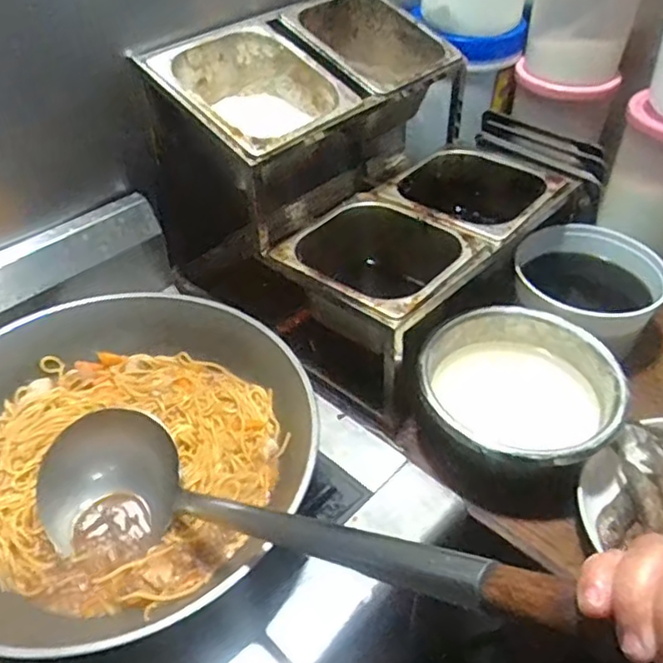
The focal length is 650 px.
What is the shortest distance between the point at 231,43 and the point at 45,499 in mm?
535

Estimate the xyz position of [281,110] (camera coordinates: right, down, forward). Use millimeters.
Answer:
(-59, -261, 765)

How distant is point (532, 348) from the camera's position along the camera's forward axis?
2.300ft

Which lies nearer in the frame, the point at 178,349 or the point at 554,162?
the point at 178,349

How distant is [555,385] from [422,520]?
9.02 inches

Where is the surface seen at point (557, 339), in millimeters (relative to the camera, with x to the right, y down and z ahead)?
(239, 8, 685)

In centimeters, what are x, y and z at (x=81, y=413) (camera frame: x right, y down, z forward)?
(-22.9, 7.5, 59.5)

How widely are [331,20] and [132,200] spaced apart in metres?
0.412

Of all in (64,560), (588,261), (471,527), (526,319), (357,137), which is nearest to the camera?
(64,560)

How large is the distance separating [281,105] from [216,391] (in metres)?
0.361

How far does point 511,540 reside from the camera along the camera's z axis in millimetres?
598

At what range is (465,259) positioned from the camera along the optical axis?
662 millimetres

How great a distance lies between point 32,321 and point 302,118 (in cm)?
36.8

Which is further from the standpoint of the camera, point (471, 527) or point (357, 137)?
point (357, 137)

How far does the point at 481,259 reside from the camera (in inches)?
26.70

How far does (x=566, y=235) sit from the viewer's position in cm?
82.3

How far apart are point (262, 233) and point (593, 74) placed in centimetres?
66.9

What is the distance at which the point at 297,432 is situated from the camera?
1.857 ft

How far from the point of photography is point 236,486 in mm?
541

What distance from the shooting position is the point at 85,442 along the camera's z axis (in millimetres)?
532

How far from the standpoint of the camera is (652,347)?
74.0 cm

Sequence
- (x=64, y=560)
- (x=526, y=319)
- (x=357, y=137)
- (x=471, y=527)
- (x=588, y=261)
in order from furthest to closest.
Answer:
(x=357, y=137)
(x=588, y=261)
(x=526, y=319)
(x=471, y=527)
(x=64, y=560)
